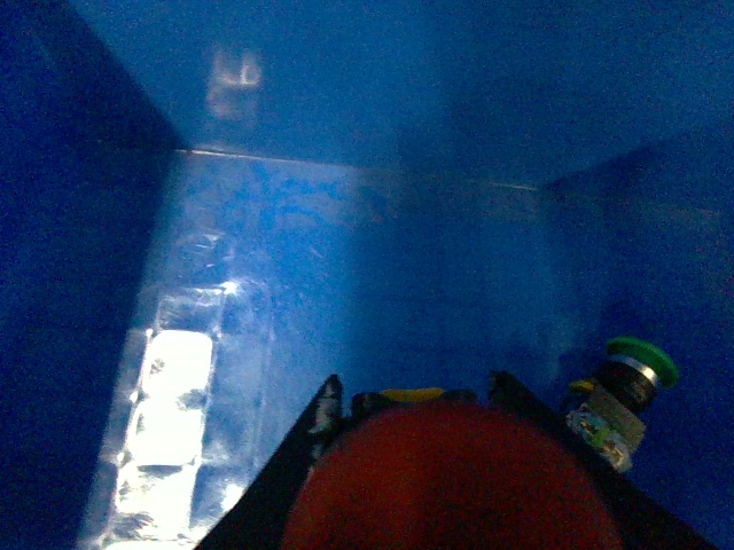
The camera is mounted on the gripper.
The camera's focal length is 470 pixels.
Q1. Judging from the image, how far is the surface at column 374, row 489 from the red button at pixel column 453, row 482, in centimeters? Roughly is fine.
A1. 1 cm

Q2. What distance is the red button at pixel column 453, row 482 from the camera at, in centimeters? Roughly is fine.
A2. 6 cm

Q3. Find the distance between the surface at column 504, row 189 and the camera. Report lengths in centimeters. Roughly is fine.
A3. 29 cm

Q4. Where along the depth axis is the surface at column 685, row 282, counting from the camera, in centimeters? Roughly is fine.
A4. 30 cm

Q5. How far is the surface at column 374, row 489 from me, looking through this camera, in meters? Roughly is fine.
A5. 0.06 m

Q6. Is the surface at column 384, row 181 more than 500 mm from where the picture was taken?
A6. No

